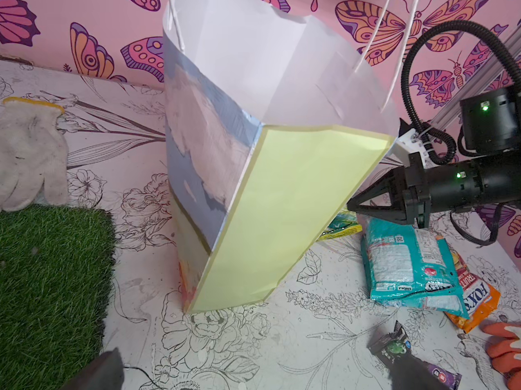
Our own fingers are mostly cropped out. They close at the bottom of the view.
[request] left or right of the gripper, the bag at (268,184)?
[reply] Right
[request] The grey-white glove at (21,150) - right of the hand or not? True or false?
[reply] False
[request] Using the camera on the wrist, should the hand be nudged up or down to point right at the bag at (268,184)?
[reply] Up
